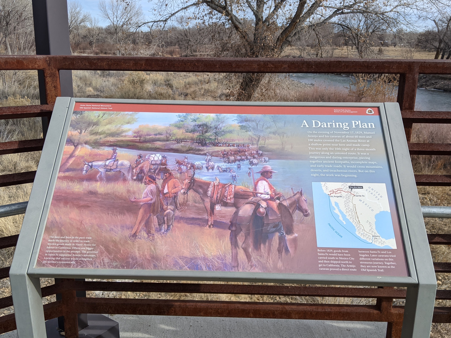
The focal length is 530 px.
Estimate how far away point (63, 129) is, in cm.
153.6
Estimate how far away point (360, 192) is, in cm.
141.4
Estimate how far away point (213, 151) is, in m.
1.524
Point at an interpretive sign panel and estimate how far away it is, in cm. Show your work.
Position in the image: (226, 191)
Endpoints: (56, 188), (394, 194)
Size in pixels = sqrt((394 - 56)^2 + (194 - 188)^2) = 338 px
Real size ≈ 91.0 cm
Distance from the camera = focal length * real size / size in pixels = 530 * 91.0 / 338 = 142.7 cm
